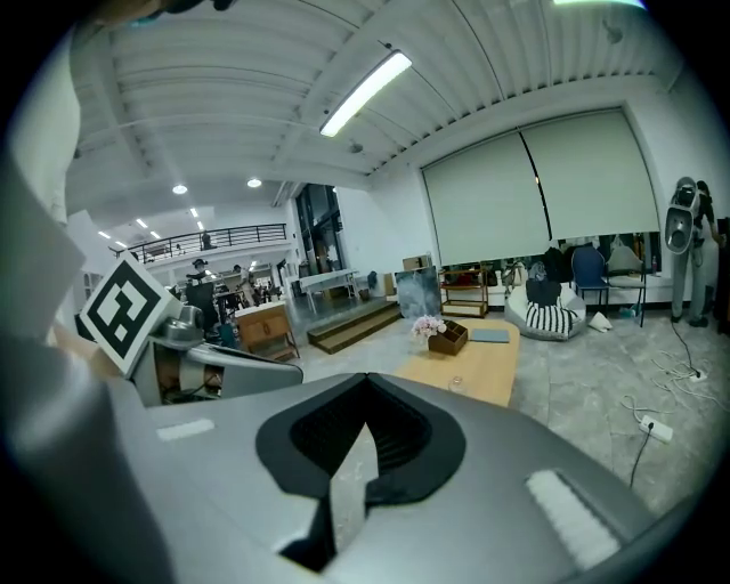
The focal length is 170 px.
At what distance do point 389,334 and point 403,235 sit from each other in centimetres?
181.1

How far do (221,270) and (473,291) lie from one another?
890.0 cm

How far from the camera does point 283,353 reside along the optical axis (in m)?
2.012

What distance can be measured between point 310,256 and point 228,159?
4867mm

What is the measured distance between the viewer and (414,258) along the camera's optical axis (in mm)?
2919

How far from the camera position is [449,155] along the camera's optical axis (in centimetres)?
215.3

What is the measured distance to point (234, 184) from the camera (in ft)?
16.039

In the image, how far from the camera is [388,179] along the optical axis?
290.3 cm

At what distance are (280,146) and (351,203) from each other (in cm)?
221.0

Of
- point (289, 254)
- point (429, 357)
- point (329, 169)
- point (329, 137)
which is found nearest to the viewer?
point (429, 357)

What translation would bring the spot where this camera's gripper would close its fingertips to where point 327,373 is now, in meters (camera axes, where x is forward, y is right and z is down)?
(1.514, -0.395, 0.783)

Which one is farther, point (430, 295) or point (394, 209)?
point (394, 209)

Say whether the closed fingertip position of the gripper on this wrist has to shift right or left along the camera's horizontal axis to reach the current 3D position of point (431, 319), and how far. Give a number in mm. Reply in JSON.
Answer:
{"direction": "right", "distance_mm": 326}

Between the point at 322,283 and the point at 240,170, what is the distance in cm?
244.3

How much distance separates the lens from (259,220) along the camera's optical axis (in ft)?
22.073

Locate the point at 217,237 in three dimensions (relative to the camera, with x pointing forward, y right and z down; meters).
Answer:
(5.770, -6.360, -2.238)

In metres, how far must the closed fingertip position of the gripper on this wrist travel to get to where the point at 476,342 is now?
0.970

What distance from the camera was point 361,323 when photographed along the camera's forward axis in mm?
2653

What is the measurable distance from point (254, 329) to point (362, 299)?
7.560 feet

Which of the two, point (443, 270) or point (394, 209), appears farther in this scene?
point (394, 209)

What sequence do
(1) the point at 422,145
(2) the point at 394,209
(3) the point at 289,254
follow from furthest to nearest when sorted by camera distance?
(3) the point at 289,254, (2) the point at 394,209, (1) the point at 422,145

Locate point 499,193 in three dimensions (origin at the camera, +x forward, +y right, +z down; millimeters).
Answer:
(1836, 1790, -1331)

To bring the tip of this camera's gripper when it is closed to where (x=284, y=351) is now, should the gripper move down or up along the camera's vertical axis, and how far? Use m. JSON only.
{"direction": "down", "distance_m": 0.737}

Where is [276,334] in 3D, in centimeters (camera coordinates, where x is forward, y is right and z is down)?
(185.7, -106.9, 51.8)

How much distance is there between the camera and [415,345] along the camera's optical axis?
1858 mm

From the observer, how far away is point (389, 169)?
9.121 ft

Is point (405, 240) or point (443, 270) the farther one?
point (405, 240)
